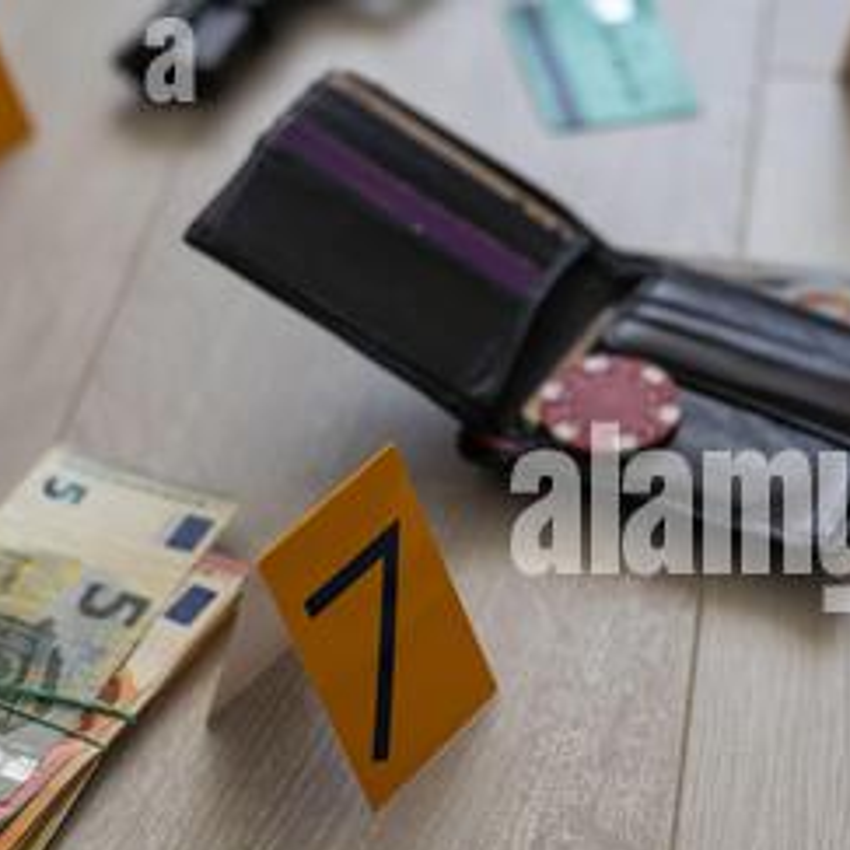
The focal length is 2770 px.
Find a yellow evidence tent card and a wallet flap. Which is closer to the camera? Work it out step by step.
Yellow evidence tent card: at (379, 624), depth ≈ 67.0 cm
Wallet flap: at (397, 239), depth ≈ 74.5 cm
Comparison: 67.0 < 74.5
Closer to the camera: yellow evidence tent card
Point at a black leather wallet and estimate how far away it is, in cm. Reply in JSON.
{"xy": [533, 292], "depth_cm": 76.3}
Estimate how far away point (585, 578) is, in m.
0.732
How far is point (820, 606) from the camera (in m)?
0.724
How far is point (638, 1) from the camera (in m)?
0.907
